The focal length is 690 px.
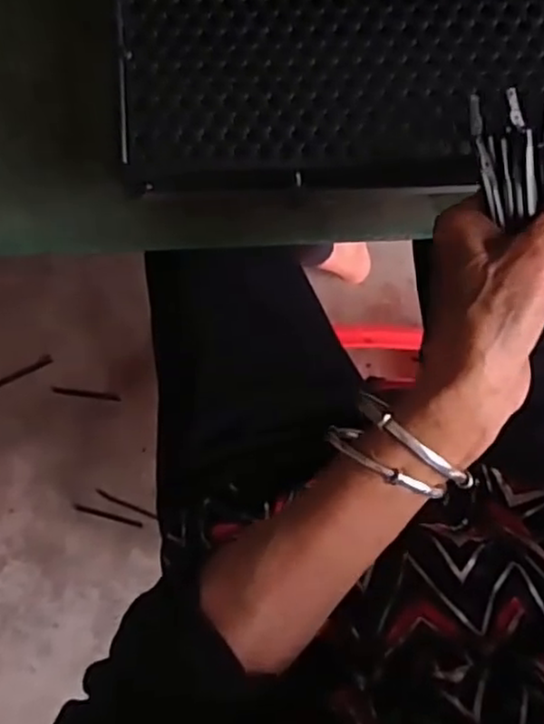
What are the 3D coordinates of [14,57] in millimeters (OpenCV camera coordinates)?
(-165, -198, 439)

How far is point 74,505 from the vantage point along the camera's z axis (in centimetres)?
107.1

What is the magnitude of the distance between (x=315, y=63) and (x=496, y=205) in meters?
0.20

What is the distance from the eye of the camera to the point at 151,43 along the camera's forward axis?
17.57 inches

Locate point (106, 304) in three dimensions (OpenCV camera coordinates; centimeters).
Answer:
(-24.7, -9.2, 104.8)

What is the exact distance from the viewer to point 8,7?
17.30 inches

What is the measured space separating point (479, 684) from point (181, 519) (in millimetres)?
238

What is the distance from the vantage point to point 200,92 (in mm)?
444

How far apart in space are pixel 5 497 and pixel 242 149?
817 mm

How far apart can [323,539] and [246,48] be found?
0.32m

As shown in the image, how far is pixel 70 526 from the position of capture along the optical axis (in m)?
1.08

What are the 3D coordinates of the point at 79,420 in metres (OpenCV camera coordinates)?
(-0.289, 0.085, 1.069)

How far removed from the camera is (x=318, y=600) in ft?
1.06

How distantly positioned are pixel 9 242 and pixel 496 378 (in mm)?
319

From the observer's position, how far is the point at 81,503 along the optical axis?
42.07 inches

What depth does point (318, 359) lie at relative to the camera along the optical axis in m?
0.56

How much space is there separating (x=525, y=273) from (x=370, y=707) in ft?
0.65

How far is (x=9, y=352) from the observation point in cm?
105.0
